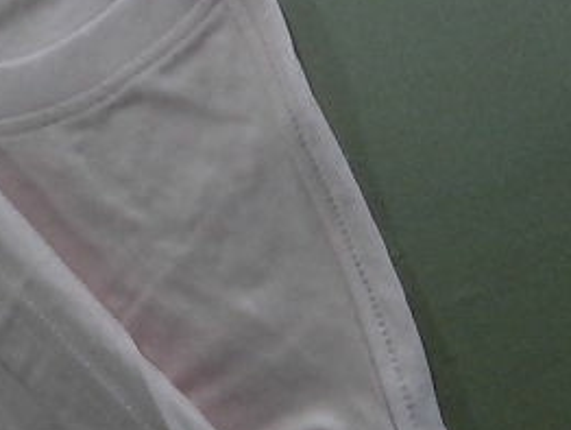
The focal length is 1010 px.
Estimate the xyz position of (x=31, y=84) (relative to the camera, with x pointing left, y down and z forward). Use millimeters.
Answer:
(70, -36, 273)

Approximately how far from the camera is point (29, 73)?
273 mm

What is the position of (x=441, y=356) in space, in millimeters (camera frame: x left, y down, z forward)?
(-36, 33, 239)

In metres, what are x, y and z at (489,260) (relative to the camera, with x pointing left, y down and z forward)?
(-0.047, 0.011, 0.237)

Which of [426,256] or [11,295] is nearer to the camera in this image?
[426,256]

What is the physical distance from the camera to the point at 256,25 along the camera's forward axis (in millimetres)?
255

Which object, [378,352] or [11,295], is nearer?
[378,352]

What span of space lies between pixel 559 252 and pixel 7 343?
0.465 feet

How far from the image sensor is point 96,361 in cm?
25.5

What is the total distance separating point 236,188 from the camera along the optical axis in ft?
0.836

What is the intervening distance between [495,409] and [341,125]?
7.6cm

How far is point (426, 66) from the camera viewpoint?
0.801ft

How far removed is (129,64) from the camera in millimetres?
265

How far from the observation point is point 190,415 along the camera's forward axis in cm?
24.9

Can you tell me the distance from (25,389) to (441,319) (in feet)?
0.364

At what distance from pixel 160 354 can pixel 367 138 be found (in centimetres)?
7.6

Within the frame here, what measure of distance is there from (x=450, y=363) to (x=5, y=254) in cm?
11.8

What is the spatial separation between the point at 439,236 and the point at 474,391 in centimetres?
3.6

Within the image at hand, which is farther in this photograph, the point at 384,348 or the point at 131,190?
the point at 131,190

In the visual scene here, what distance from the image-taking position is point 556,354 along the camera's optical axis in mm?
232

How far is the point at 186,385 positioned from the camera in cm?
25.6
